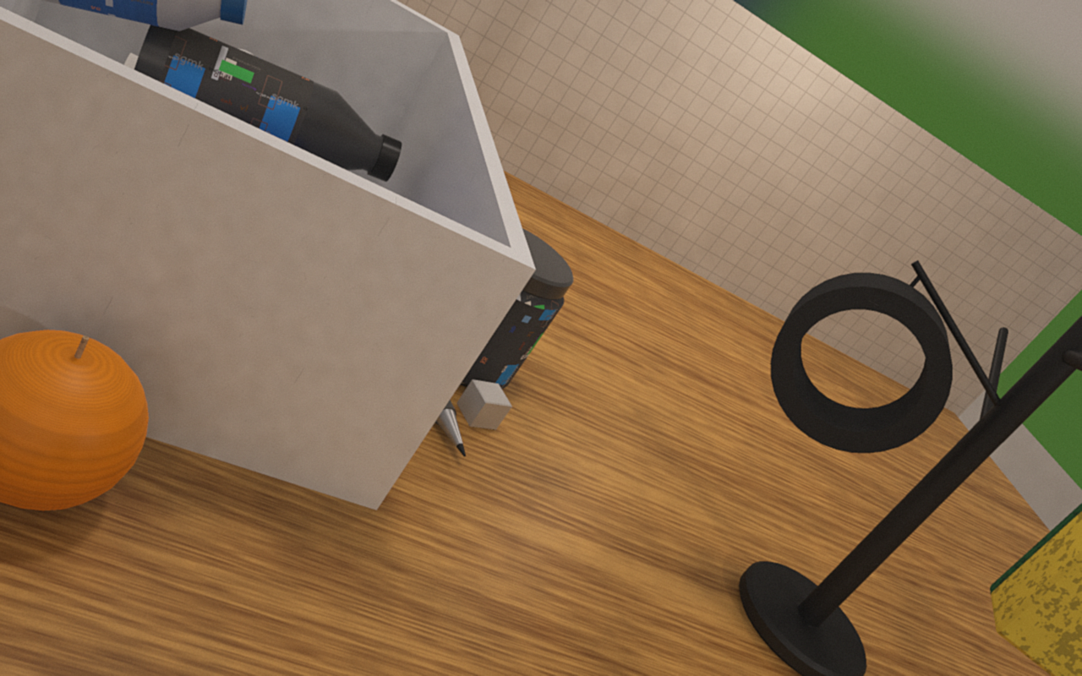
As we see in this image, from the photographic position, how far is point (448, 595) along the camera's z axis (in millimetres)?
504

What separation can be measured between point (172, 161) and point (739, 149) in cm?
88.6

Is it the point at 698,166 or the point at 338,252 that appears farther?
the point at 698,166

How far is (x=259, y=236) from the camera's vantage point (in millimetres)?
426

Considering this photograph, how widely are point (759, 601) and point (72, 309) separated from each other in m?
0.46

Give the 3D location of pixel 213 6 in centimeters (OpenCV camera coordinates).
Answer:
(-19.3, -19.6, 56.0)

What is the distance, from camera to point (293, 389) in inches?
18.66

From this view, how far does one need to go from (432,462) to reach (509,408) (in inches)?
3.26

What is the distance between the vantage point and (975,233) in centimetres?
127.3

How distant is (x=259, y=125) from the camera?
60.2 cm

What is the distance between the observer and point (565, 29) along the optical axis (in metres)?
1.08

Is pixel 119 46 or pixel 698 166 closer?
pixel 119 46

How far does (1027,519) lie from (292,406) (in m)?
1.05

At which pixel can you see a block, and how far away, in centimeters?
(483, 405), 64.0 centimeters

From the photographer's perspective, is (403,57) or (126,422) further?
(403,57)

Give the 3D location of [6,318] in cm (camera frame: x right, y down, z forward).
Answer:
(-24.1, -0.9, 42.8)

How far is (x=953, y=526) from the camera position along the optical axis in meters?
1.02

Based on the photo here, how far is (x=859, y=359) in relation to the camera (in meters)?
1.36
